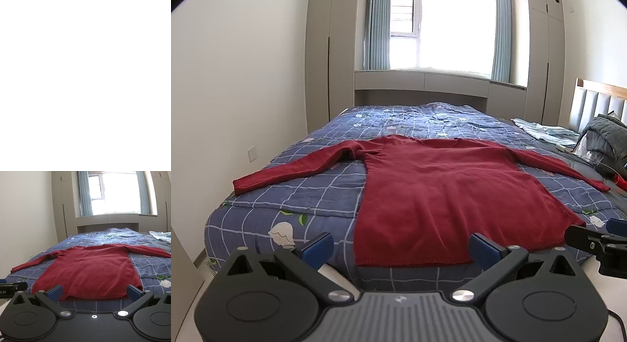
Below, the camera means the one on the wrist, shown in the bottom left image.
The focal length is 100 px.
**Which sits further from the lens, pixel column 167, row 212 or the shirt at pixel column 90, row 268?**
pixel column 167, row 212

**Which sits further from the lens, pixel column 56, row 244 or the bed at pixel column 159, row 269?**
pixel column 56, row 244

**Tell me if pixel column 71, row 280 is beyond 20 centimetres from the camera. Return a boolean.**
true

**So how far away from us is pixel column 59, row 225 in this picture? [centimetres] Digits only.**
224.0

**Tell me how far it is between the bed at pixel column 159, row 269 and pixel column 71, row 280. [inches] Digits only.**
12.9

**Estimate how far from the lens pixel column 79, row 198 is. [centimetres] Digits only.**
228.6

